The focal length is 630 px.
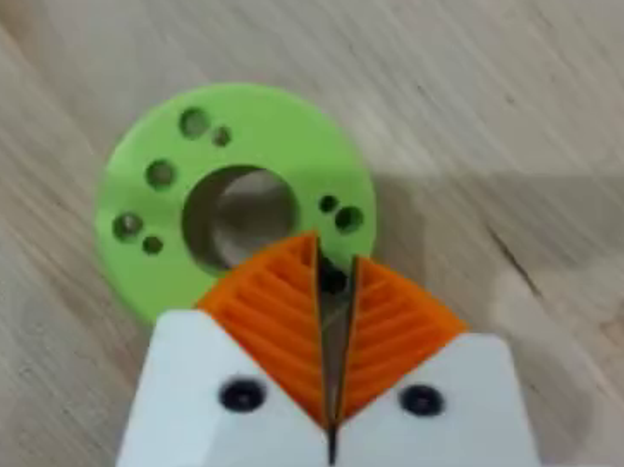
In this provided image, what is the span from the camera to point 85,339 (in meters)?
0.229

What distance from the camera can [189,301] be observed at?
197 millimetres

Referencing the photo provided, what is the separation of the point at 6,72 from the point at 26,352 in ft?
0.340

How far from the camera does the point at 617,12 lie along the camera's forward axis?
0.230 metres

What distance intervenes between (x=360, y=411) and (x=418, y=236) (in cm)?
10.4

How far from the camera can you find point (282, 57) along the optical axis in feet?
0.760

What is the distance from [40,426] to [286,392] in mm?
129

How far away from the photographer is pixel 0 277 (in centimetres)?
23.1

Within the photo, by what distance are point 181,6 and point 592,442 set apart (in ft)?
0.716

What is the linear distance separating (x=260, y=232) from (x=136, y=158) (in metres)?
0.053

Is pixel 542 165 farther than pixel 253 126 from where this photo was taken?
Yes

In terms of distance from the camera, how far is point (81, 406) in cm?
22.9

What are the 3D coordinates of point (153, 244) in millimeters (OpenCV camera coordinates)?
(-50, 4, 198)

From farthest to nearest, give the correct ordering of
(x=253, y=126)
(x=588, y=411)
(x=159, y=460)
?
1. (x=588, y=411)
2. (x=253, y=126)
3. (x=159, y=460)

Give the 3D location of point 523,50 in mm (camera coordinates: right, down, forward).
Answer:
(78, -67, 230)

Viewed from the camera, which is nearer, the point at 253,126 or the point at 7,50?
the point at 253,126

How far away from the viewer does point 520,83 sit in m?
0.230

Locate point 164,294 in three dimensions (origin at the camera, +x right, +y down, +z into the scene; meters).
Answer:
(-0.046, 0.019, 0.197)

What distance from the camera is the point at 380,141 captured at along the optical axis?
9.05 inches

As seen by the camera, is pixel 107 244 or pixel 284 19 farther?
pixel 284 19

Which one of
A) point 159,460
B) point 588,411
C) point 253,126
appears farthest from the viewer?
point 588,411

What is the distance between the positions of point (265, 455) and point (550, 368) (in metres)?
0.141

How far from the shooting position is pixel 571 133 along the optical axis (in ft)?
0.752
